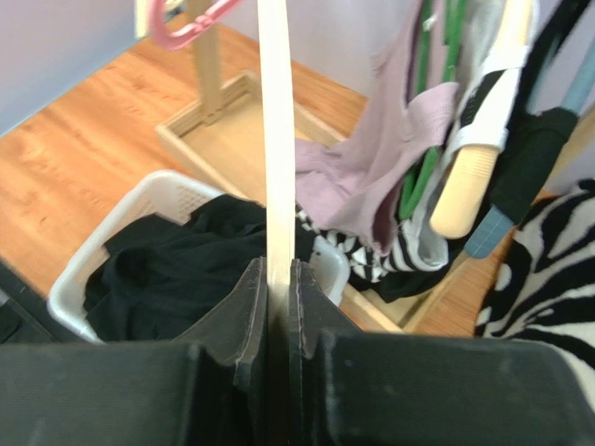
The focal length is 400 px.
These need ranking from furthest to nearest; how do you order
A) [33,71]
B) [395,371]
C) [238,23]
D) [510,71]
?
1. [238,23]
2. [33,71]
3. [510,71]
4. [395,371]

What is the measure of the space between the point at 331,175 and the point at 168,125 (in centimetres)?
31.6

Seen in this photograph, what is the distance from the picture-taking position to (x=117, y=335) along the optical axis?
0.47m

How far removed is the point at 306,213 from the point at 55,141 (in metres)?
0.52

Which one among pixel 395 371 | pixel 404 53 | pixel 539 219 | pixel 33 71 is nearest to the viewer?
pixel 395 371

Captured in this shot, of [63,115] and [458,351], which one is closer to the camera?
[458,351]

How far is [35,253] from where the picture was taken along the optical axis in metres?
0.65

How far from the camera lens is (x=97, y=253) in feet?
1.82

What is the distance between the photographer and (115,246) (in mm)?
552

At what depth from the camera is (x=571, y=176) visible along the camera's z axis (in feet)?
2.43

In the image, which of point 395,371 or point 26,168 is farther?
point 26,168

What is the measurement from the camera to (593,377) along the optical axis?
1.427ft

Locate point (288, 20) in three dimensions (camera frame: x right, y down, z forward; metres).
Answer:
(-0.019, -0.431, 0.848)

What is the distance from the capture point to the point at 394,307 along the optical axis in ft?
2.10

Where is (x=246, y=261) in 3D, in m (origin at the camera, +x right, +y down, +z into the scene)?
(-0.062, 0.046, 0.480)

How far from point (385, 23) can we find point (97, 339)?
69.5 cm

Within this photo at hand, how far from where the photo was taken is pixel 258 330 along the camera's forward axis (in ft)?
0.27

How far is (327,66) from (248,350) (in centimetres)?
88.8

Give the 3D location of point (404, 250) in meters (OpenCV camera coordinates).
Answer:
(0.100, 0.026, 0.384)

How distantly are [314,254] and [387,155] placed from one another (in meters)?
0.19

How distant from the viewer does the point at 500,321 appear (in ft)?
2.03

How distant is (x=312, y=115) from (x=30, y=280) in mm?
569

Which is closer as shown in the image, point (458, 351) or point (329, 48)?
point (458, 351)
